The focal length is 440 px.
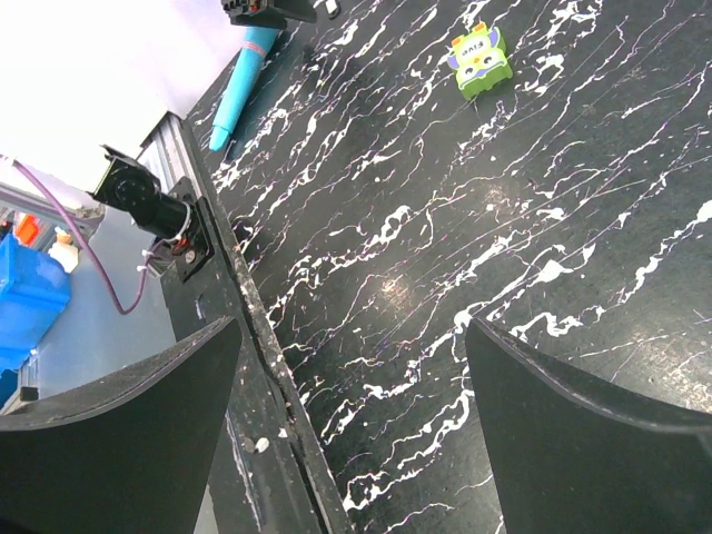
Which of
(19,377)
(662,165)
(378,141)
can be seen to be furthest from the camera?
(19,377)

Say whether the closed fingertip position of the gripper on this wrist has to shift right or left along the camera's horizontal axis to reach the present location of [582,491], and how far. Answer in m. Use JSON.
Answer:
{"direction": "right", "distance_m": 0.040}

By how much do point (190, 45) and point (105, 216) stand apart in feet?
1.250

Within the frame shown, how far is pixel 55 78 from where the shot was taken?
28.77 inches

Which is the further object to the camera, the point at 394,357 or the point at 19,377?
the point at 19,377

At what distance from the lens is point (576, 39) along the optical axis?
1.260ft

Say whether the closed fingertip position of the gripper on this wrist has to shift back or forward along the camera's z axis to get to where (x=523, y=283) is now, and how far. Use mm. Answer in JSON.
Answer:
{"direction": "forward", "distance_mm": 193}

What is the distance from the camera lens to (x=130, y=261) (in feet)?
2.461

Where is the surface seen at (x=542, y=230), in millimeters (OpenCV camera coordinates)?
(148, -32, 347)

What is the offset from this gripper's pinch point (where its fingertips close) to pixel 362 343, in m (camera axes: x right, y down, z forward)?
(0.007, 0.048, 0.264)

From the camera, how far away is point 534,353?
110mm

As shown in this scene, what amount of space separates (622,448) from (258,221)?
54.1 centimetres

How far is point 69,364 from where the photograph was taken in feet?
2.511

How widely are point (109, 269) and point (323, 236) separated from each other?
51.3 cm

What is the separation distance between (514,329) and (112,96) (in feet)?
2.650

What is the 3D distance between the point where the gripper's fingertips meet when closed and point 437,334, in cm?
23.5

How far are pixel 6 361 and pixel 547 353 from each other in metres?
1.007

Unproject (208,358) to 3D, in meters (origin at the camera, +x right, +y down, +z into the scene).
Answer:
(-0.040, 0.024, 0.118)

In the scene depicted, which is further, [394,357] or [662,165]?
[394,357]

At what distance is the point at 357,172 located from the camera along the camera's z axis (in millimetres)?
492

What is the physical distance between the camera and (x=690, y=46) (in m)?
0.326

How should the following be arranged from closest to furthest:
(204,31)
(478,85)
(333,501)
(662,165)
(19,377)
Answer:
(662,165) → (333,501) → (478,85) → (204,31) → (19,377)

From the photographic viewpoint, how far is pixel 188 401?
0.104 metres

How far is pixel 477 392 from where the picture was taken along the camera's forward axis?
0.448ft

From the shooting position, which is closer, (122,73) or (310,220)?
(310,220)

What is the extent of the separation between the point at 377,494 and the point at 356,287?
18.7cm

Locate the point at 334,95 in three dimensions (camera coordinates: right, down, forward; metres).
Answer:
(-0.029, -0.229, 0.565)
